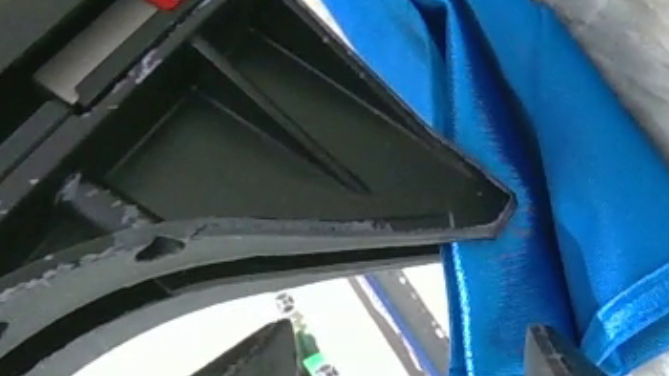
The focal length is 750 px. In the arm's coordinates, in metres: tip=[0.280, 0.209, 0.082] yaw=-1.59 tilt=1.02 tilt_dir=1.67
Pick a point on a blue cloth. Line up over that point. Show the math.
Blue cloth: at (606, 254)
Where the gripper would land: (607, 234)
Offset right in the image ~ 0.002 m
Offset up in the image ~ -0.004 m
Image right, in the arm's axes = (cos(yaw), sin(yaw)) = (cos(-1.59), sin(-1.59)) = (-0.019, -1.000)
Image up, in the arm's axes = (-sin(yaw), cos(yaw)) = (1.000, -0.019)
Move = offset right * image right + offset up * image up = 0.002 * (-0.019, -1.000) + (-0.004) * (1.000, -0.019) = (-0.004, -0.002) m
New position = tip + move = (0.280, 0.209) + (-0.004, -0.002) = (0.276, 0.207) m
Distance to move = sqrt((-0.004)**2 + (-0.002)**2) = 0.004 m
Lined up to begin with (within 0.02 m)? 0.004 < 0.02, so yes
